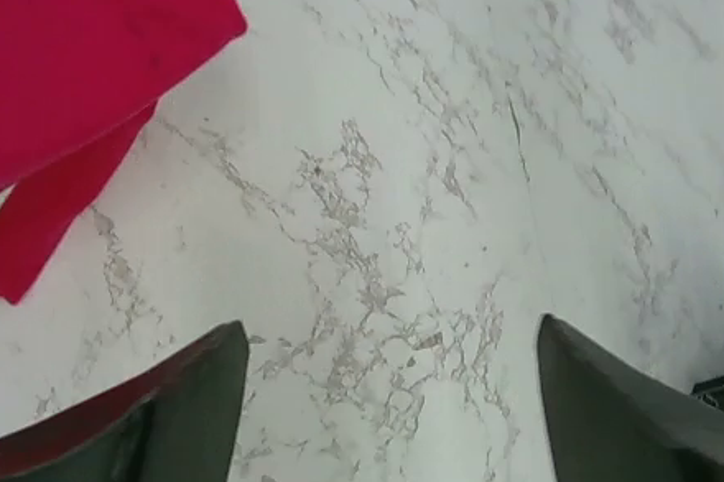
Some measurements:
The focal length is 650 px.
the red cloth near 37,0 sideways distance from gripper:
16.0 centimeters to the left
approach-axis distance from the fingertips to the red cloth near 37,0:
19.3 centimeters
